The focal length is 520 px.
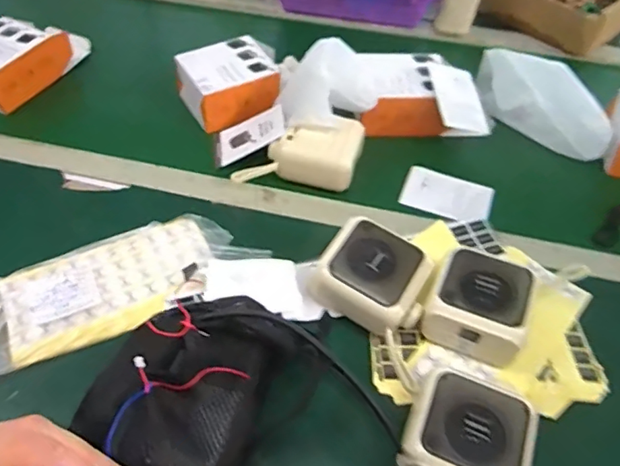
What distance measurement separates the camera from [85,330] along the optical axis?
482 mm

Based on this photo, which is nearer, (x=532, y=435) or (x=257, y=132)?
(x=532, y=435)

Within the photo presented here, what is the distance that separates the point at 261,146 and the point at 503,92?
1.064 ft

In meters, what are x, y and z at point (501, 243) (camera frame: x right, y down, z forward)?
(0.207, 0.012, 0.588)

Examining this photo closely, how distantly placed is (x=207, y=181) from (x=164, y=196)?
2.16 inches

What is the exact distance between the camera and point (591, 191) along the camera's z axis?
2.176 ft

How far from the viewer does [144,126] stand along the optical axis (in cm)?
101.1

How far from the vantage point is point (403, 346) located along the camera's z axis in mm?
505

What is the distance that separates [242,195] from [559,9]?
58.5cm

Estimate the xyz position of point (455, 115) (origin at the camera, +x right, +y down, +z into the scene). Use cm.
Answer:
(17.4, -14.1, 65.1)

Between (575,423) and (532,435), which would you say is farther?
(575,423)

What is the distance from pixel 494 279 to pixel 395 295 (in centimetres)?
9.4

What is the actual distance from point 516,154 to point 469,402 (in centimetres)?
38.7

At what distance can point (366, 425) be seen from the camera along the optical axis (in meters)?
0.44

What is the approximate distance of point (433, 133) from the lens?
0.71m

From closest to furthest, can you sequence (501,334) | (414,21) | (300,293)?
(501,334) < (300,293) < (414,21)

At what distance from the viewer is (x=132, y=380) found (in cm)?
36.8

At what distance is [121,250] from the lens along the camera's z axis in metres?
0.54

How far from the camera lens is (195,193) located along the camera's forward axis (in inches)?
23.92

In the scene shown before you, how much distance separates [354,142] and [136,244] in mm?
281

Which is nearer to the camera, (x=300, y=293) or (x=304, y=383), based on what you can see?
(x=304, y=383)

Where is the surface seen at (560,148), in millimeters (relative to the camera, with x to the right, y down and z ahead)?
(324, -109, 715)

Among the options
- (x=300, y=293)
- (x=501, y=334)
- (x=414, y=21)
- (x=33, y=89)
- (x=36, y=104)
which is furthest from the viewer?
(x=36, y=104)
